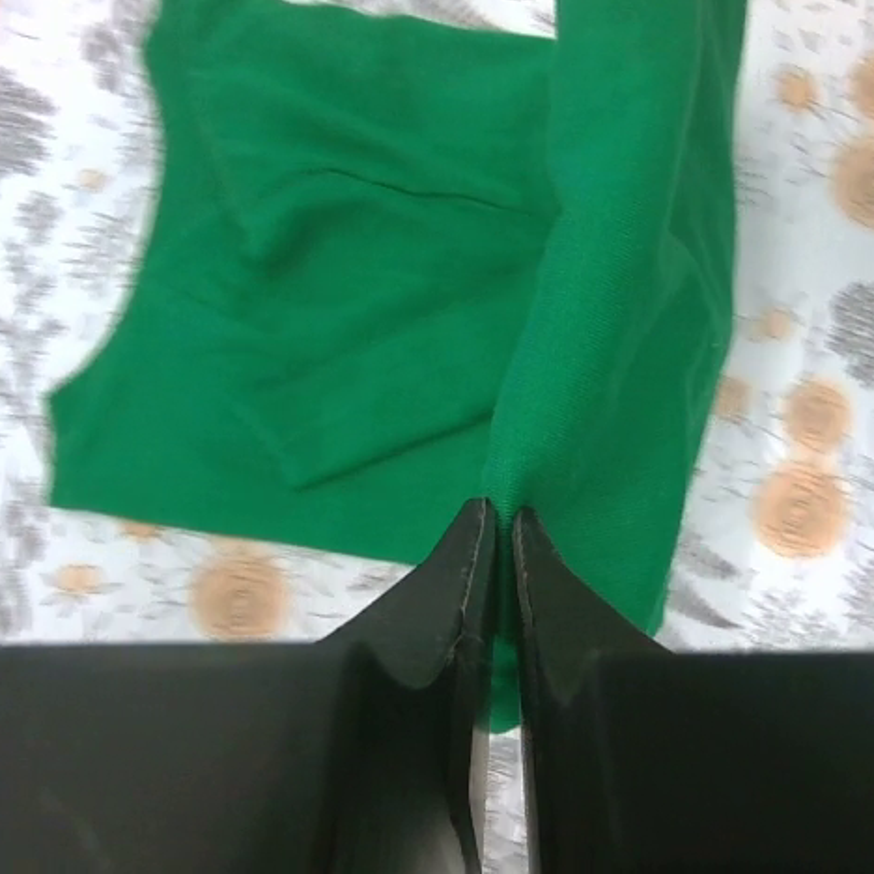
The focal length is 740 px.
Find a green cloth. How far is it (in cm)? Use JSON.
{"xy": [436, 284], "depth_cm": 29.5}
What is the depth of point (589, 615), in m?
0.089
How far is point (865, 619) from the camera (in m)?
0.308
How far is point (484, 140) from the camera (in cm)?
29.8
